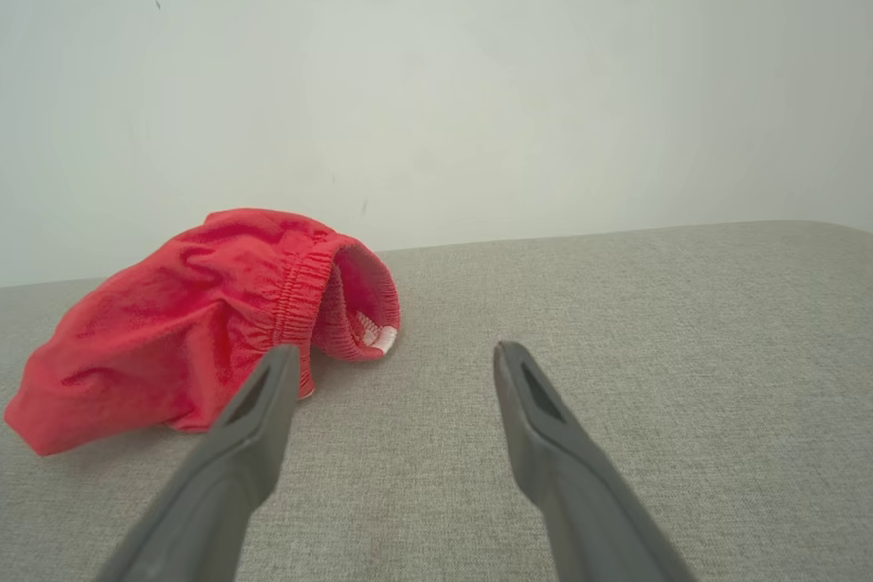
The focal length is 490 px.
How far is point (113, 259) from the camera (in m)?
0.678
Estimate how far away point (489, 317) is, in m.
0.321
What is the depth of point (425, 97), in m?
0.548
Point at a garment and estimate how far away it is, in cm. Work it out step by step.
Position in the image: (260, 282)
Edge pixels: (19, 387), (381, 263)
Apparent size = sqrt((381 - 19)^2 + (387 - 263)^2) = 383 px
Actual size ≈ 18.5 cm
Distance from the camera = focal length * actual size / apparent size = 490 * 18.5 / 383 = 23.7 cm
